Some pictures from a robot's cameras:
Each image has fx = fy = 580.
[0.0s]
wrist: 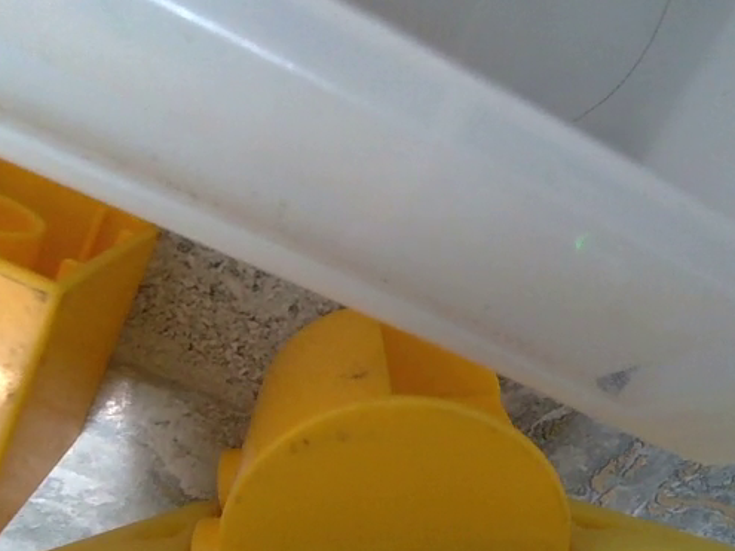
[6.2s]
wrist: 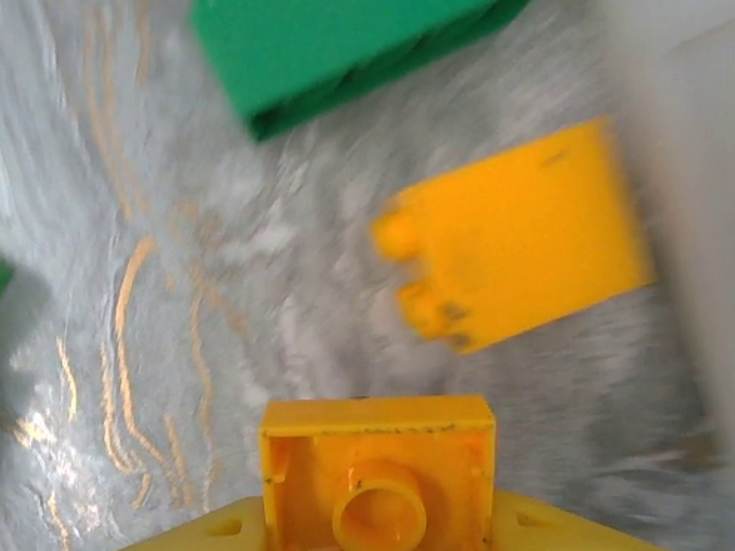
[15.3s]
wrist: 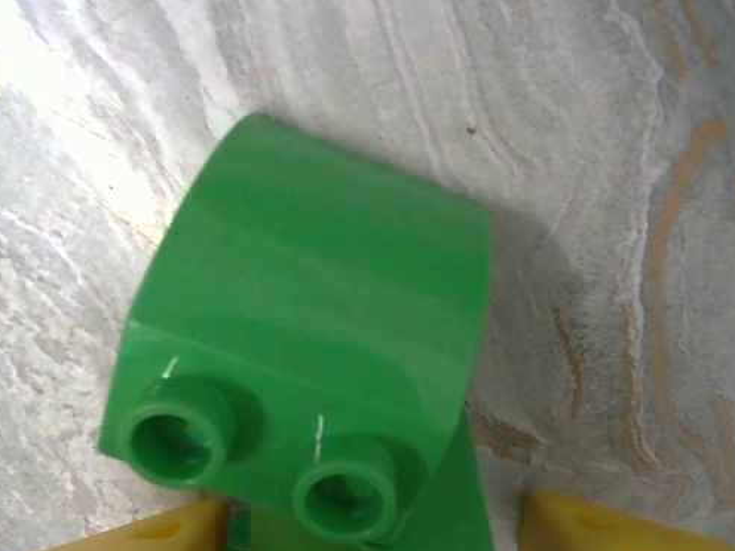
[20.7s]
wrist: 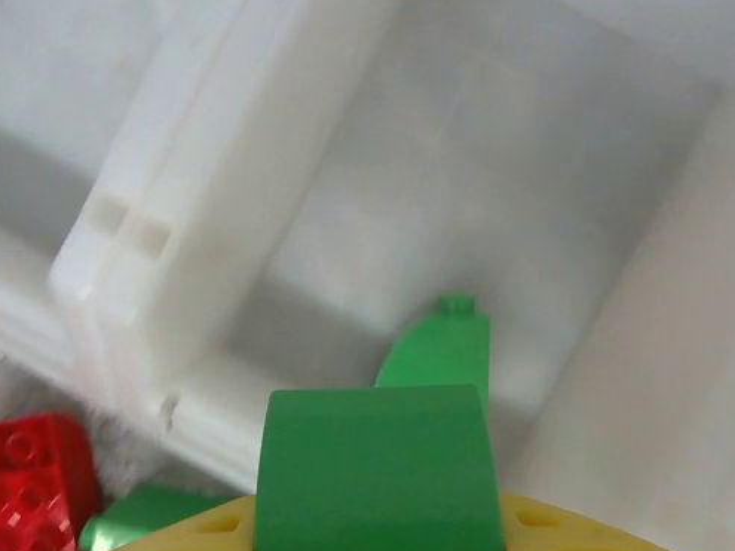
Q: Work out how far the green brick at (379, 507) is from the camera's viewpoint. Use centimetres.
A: about 7.7cm
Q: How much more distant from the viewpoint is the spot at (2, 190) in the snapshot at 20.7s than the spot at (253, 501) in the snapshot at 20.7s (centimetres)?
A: about 10.7cm
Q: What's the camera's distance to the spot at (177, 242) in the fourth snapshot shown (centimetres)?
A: about 11.2cm
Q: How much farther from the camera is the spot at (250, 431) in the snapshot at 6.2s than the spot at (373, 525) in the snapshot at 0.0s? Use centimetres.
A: 6.8cm
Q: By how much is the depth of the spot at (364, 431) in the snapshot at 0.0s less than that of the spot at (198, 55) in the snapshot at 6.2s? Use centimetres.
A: 6.4cm
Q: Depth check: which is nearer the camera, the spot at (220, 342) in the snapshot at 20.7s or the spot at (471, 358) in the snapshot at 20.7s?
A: the spot at (471, 358) in the snapshot at 20.7s
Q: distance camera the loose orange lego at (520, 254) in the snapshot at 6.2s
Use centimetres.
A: about 10.3cm
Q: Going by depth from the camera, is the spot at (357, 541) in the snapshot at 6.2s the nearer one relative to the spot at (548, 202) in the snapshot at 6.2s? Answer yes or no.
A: yes
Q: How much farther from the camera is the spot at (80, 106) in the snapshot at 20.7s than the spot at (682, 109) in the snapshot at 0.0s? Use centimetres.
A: 11.1cm
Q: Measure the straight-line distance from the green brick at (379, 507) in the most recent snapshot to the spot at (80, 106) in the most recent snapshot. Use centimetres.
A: about 17.1cm
